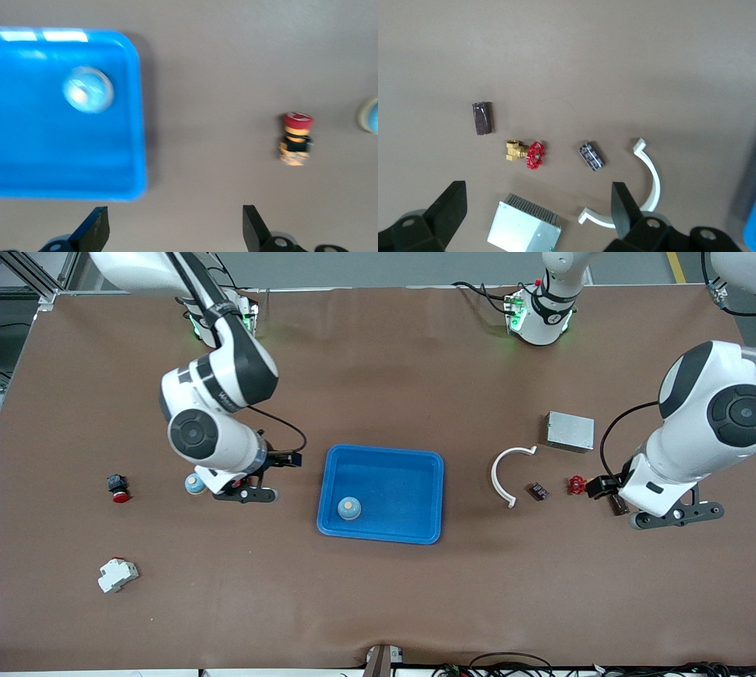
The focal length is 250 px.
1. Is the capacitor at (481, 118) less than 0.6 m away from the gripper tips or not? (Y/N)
Y
